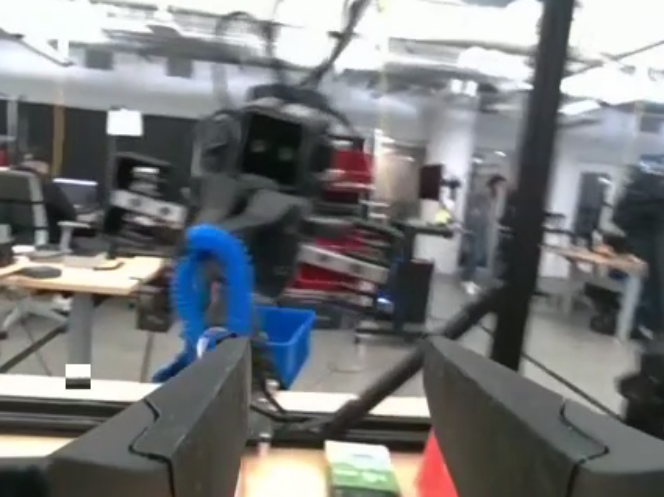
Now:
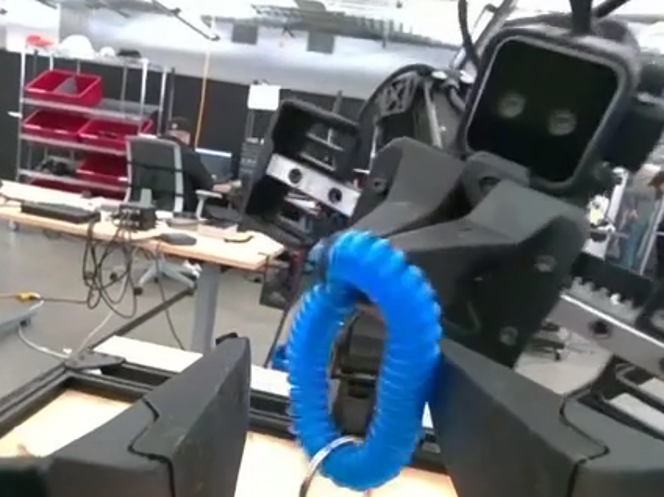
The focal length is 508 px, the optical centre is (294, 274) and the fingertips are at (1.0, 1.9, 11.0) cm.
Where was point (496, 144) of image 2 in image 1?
[257, 167]
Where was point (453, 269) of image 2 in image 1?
[249, 237]
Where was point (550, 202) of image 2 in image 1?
[287, 197]
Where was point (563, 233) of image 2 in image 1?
[295, 213]
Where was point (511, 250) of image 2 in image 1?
[271, 226]
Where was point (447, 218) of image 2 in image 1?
[235, 213]
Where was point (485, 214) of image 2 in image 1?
[254, 208]
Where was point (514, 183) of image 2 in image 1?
[268, 189]
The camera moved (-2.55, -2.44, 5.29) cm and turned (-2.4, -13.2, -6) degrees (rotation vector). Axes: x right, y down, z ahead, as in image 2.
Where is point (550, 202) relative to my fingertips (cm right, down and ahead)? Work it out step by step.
Match in image 1: (287, 197)
Lens distortion: small
Without the rotation = (287, 197) rotated by (2.4, 13.2, 6) degrees = (416, 179)
Shift in x = 416 - 550 = -134 px
Pixels from centre = 416 - 294 = 122 px
Depth = (focal length * move right - pixels from centre * move ahead) / shift = (508 * (-2.55) - 122 * 5.29) / (-134) = (-1295.4 - 645.38) / (-134) = -1940.78 / (-134) = 14.5 cm
Right of the camera = (x - centre x) * depth / focal length = (550 - 294) * 14.5 / 508 = 7.3 cm
Down from the camera = (y - centre y) * depth / focal length = (202 - 274) * 14.5 / 508 = -2.1 cm
From the fingertips = (right, down, depth) - fingertips = (7.3, -2.1, 14.5) - (1.0, 1.9, 11.0) = (6.3, -4.0, 3.5) cm
Between the fingers? no
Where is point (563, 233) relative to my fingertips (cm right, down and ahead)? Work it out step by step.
Match in image 1: (295, 213)
Lens distortion: small
Without the rotation = (295, 213) rotated by (2.4, 13.2, 6) degrees = (422, 196)
Shift in x = 422 - 563 = -141 px
Pixels from centre = 422 - 294 = 128 px
Depth = (focal length * move right - pixels from centre * move ahead) / shift = (508 * (-2.55) - 128 * 5.29) / (-141) = (-1295.4 - 677.12) / (-141) = -1972.52 / (-141) = 14.0 cm
Right of the camera = (x - centre x) * depth / focal length = (563 - 294) * 14.0 / 508 = 7.4 cm
Down from the camera = (y - centre y) * depth / focal length = (233 - 274) * 14.0 / 508 = -1.1 cm
From the fingertips = (right, down, depth) - fingertips = (7.4, -1.1, 14.0) - (1.0, 1.9, 11.0) = (6.4, -3.0, 3.0) cm
Between the fingers? no
